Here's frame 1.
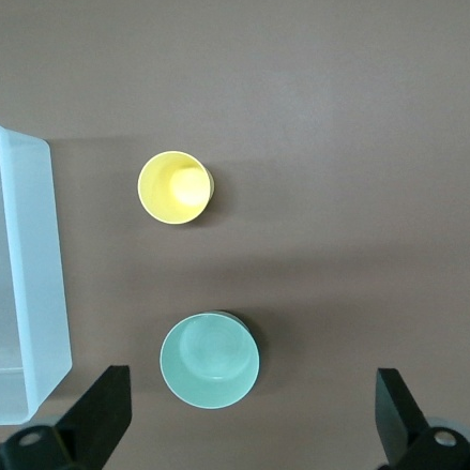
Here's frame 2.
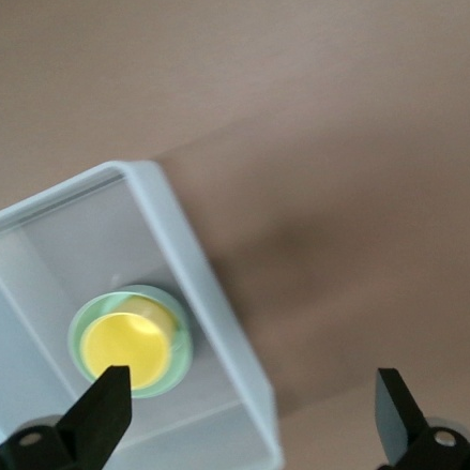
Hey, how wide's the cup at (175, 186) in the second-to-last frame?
~8.7 centimeters.
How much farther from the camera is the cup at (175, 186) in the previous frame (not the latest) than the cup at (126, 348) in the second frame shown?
13.1 centimeters.
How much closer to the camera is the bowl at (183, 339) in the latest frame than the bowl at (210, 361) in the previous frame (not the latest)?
11.9 centimeters.
